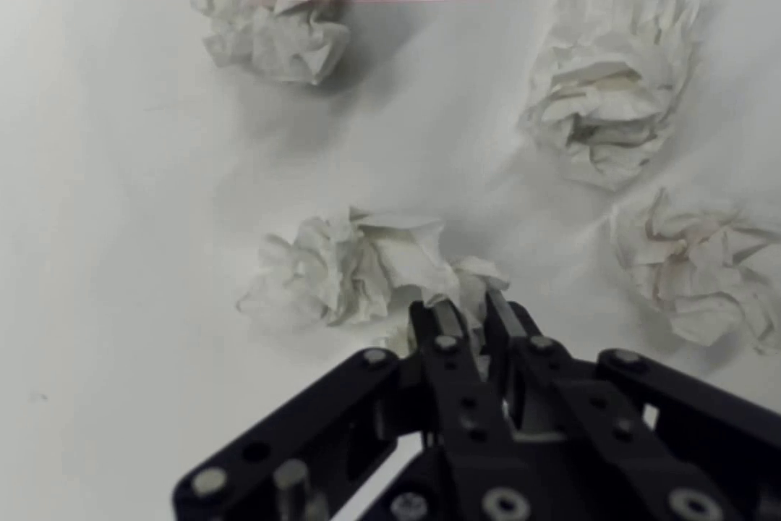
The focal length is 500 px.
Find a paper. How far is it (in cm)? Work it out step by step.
Position in the image: (688, 237)
Opposite edges: (682, 337), (724, 201)
Apparent size = √((724 − 682)² + (337 − 201)²) = 142 px
Real size ≈ 4.9 cm
Depth = focal length × real size ÷ apparent size = 500 × 4.9 ÷ 142 = 17.3 cm
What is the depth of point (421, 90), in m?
0.16
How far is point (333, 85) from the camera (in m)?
0.16
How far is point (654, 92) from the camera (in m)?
0.12
